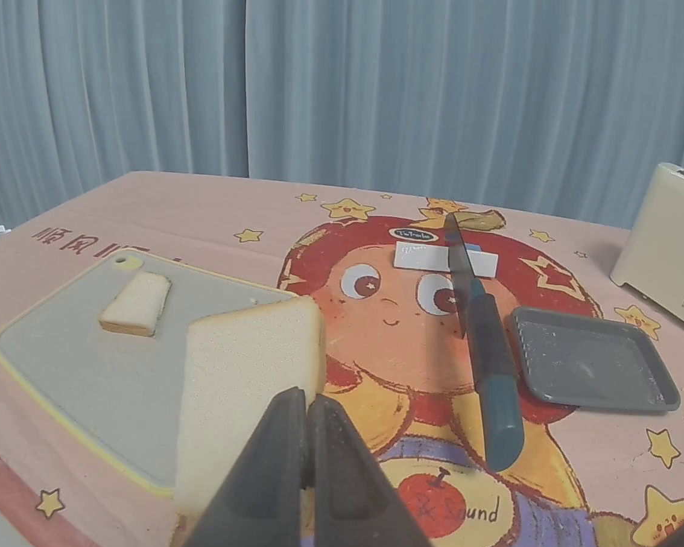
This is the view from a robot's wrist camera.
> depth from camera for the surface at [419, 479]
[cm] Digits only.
16.8
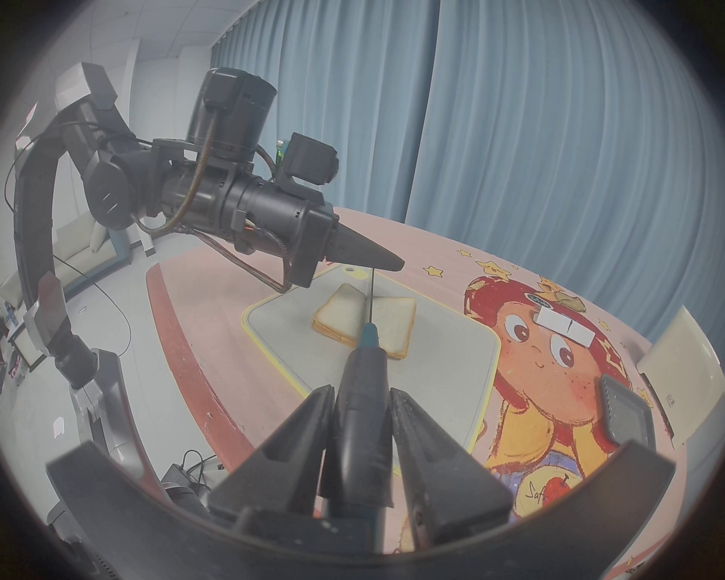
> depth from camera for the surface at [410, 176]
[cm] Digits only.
92.1
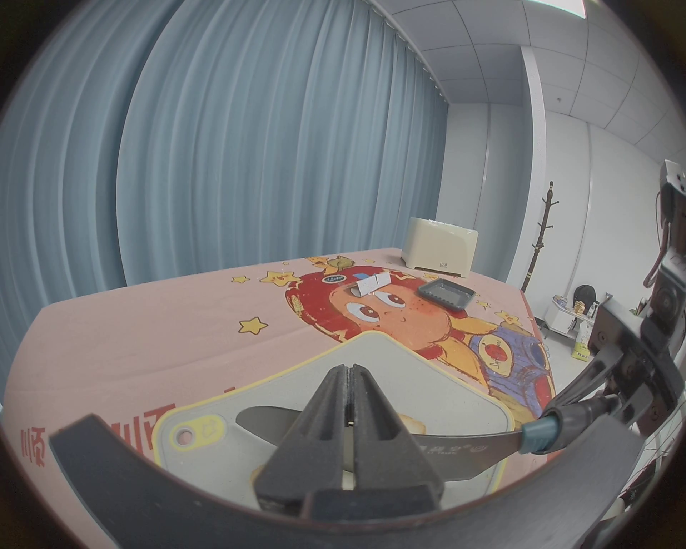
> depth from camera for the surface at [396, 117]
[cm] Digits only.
127.1
